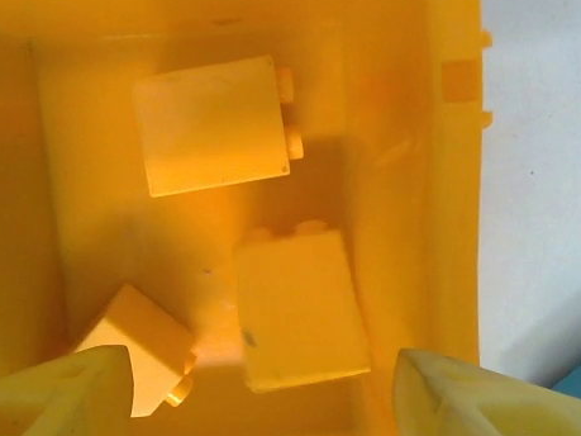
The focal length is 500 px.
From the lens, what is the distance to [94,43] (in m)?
0.15

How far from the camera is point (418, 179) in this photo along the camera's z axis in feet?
0.33

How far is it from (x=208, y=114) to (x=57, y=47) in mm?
59

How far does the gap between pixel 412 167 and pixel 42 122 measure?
4.53 inches

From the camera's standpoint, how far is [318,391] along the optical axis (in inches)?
7.01

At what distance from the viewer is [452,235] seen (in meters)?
0.10

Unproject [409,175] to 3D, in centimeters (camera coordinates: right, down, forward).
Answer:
(2.5, -0.9, 10.6)

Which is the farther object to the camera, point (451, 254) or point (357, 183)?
point (357, 183)

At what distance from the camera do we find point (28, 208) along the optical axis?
0.471 ft

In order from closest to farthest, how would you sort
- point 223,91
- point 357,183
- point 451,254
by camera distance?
point 451,254, point 223,91, point 357,183

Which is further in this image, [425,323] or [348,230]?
[348,230]

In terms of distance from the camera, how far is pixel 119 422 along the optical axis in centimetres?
8.7

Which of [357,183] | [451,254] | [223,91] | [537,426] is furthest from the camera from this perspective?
[357,183]

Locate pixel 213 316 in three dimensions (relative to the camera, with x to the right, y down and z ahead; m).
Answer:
(-0.026, 0.033, 0.169)

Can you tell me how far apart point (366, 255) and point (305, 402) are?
6.5cm

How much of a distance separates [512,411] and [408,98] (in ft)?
0.19

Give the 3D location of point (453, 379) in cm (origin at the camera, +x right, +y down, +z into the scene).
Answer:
(2.5, 2.5, 8.1)

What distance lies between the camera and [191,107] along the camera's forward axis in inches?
4.98

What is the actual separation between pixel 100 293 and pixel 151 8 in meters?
0.09

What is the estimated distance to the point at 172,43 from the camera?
0.492ft

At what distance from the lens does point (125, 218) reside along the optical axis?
0.16 metres

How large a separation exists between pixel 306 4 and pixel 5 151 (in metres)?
0.09

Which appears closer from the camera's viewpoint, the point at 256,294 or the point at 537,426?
the point at 537,426
